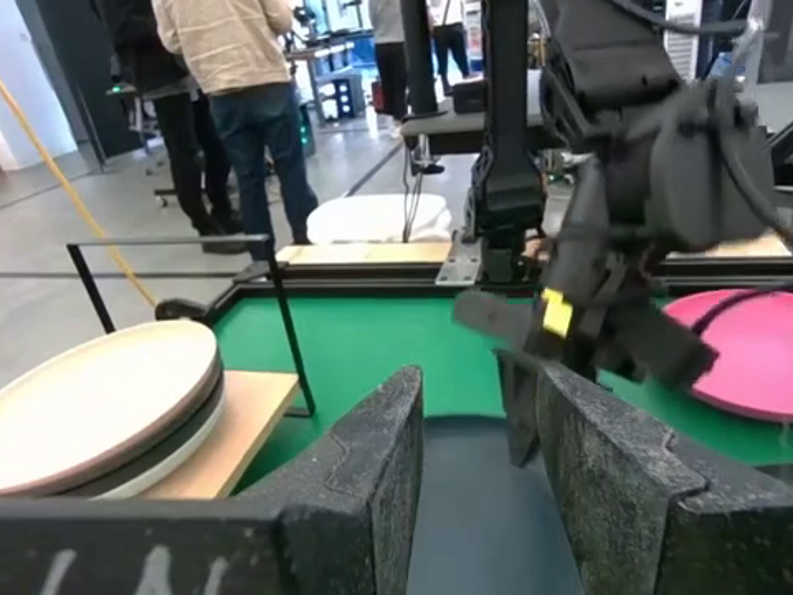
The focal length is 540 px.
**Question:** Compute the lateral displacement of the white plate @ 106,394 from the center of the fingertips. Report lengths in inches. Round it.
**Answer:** 11 inches to the left, roughly.

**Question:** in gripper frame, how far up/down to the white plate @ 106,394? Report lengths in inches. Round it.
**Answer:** It's 7 inches down in the gripper's frame.

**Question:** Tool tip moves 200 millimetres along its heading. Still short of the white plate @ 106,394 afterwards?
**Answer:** Yes

